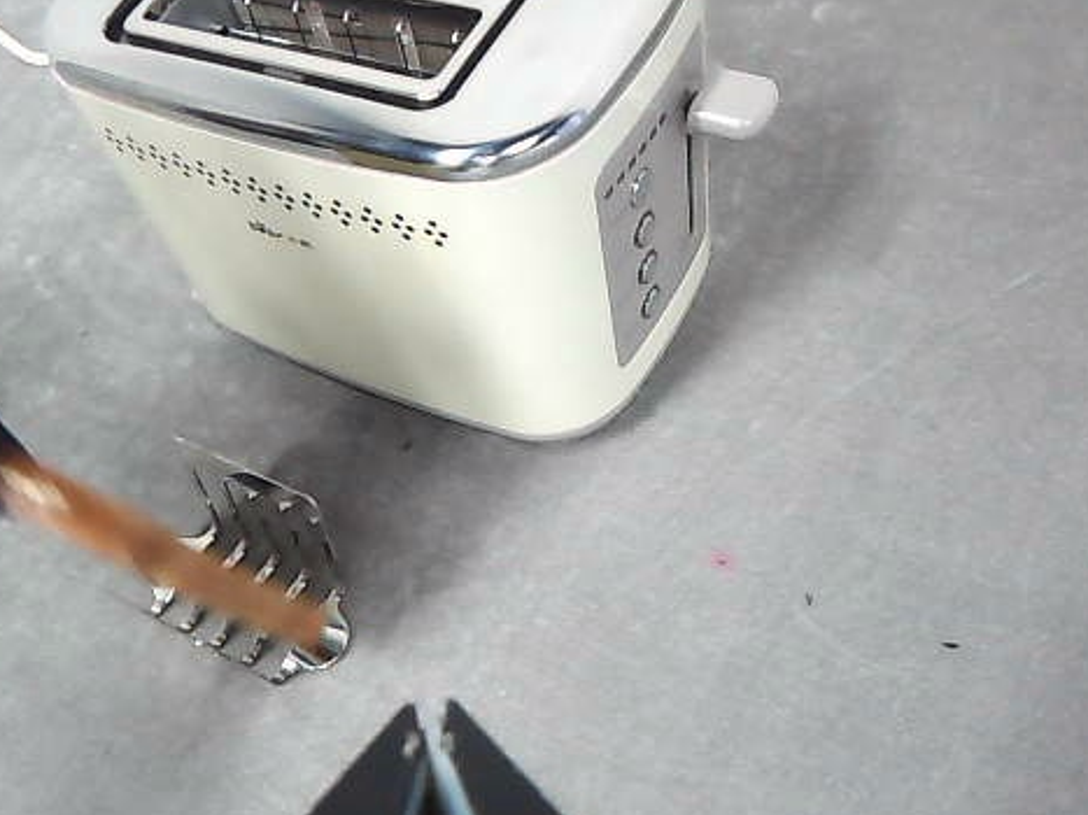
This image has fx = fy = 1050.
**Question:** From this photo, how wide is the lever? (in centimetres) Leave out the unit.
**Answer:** 2.8

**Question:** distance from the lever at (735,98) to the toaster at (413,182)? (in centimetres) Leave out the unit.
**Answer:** 12.3

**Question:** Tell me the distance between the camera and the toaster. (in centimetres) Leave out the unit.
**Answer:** 34.6

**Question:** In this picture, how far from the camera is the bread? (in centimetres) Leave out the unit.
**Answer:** 35.0

